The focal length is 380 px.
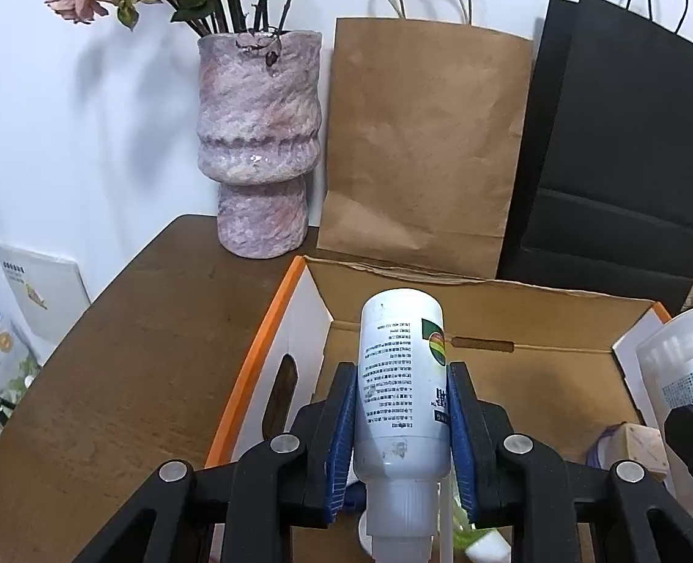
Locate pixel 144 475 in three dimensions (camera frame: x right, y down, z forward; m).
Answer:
(-0.141, 0.128, 0.203)

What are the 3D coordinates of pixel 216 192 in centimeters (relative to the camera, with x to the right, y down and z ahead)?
(-18.4, -12.2, 49.5)

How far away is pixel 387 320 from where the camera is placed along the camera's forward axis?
116 millimetres

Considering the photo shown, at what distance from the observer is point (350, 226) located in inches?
16.37

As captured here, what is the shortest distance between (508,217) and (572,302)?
133 mm

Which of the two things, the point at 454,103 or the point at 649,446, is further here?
the point at 454,103

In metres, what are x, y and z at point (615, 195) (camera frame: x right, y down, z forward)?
(0.258, -0.085, 0.292)

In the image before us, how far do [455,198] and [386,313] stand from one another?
0.931 ft

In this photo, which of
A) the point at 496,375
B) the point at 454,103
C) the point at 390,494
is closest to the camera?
the point at 390,494

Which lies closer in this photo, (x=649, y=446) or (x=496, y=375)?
(x=649, y=446)

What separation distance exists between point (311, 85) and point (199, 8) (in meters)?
0.141

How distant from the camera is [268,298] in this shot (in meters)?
0.362

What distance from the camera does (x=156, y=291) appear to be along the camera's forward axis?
360mm

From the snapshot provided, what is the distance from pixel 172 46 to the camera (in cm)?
38.8

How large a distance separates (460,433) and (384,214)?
337 millimetres

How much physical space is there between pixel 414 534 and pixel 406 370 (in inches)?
1.83

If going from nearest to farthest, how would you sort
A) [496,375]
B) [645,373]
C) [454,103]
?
[645,373] → [496,375] → [454,103]

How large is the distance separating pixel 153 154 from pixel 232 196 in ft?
0.720

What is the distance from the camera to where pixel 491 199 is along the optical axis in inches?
14.15

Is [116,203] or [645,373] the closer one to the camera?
[645,373]

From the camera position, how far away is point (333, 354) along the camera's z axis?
0.987 feet

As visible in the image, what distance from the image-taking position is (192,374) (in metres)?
0.280

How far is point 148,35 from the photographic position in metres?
0.380
